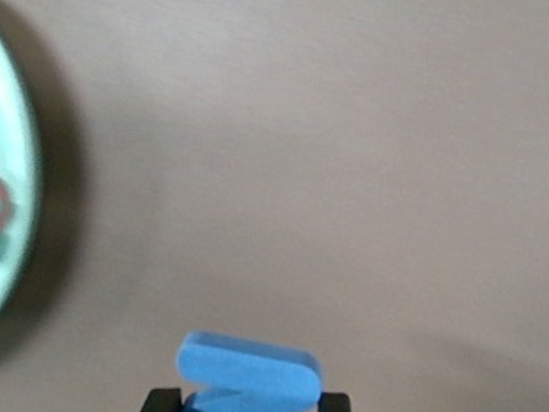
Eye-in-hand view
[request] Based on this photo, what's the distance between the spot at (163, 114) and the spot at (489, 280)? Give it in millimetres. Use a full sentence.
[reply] Measured in 3D, the distance from the spot at (163, 114) to the spot at (489, 280) is 149 millimetres.
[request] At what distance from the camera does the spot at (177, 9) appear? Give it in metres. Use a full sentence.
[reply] The depth of the spot at (177, 9) is 0.288 metres.
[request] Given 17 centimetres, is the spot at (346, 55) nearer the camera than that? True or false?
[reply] False.
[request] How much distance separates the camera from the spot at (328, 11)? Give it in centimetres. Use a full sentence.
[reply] The spot at (328, 11) sits 26.9 centimetres from the camera.
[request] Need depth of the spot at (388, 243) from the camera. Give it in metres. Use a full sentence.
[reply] Relative to the camera, the spot at (388, 243) sits at a depth of 0.267 metres.
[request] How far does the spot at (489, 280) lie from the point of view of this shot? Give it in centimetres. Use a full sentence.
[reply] The spot at (489, 280) has a depth from the camera of 25.7 centimetres.
